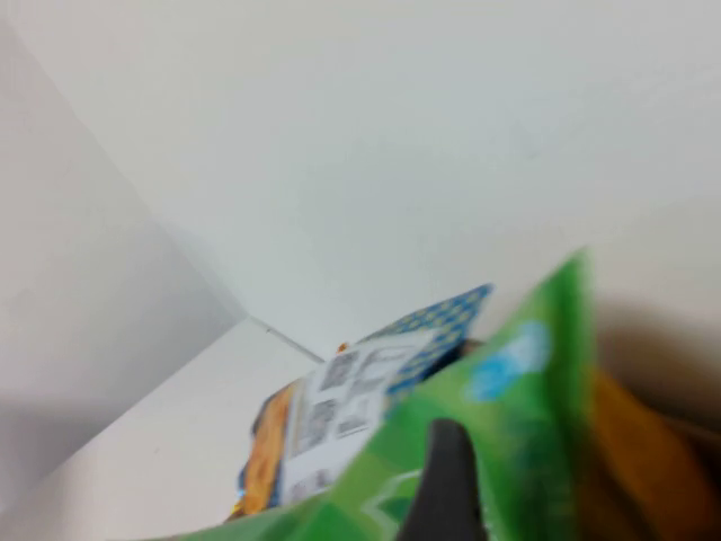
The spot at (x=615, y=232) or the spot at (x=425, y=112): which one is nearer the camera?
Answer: the spot at (x=615, y=232)
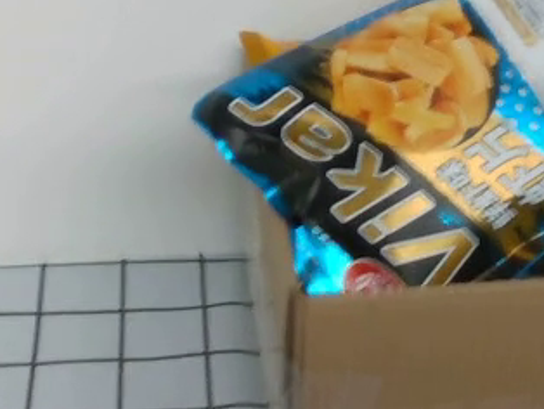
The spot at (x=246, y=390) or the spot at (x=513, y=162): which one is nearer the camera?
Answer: the spot at (x=513, y=162)
